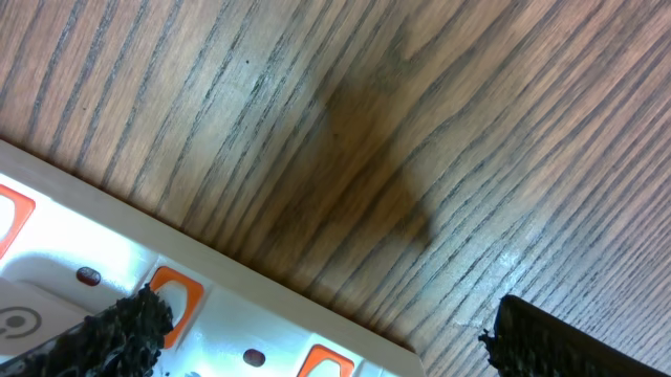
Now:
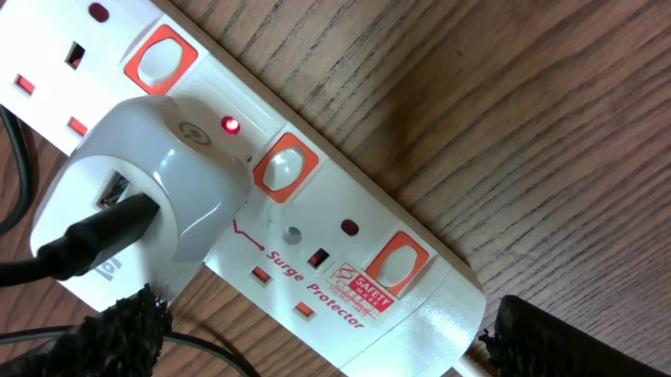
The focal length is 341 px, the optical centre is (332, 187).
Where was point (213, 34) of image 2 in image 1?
[66, 165]
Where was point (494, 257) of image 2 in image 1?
[436, 333]
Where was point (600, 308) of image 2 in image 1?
hidden
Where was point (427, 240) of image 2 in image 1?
[348, 345]
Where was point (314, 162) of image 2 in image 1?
[199, 292]
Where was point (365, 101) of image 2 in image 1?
[251, 202]
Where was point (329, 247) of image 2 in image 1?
out of view
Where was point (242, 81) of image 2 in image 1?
[97, 220]
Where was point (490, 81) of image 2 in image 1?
[377, 157]
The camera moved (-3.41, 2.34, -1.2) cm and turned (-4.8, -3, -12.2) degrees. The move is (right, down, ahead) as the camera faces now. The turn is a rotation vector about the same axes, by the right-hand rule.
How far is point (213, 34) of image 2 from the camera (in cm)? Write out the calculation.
Match in image 1: (66, 165)
Lens distortion: small
Without the rotation = (66, 165) rotated by (4.8, 3, 12.2) degrees = (103, 85)
Shift in x = 103 - 213 = -110 px
Pixels from centre = 103 - 332 = -229 px
Depth = (focal length * move right - pixels from centre * move ahead) / shift = (341 * (-3.41) - (-229) * (-1.2)) / (-110) = (-1162.81 - 274.8) / (-110) = -1437.61 / (-110) = 13.1 cm
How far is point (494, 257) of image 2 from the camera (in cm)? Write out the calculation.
Match in image 1: (436, 333)
Lens distortion: small
Without the rotation = (436, 333) rotated by (4.8, 3, 12.2) degrees = (422, 322)
Shift in x = 422 - 494 = -72 px
Pixels from centre = 422 - 332 = 90 px
Depth = (focal length * move right - pixels from centre * move ahead) / shift = (341 * (-3.41) - 90 * (-1.2)) / (-72) = (-1162.81 - (-108)) / (-72) = -1054.81 / (-72) = 14.7 cm
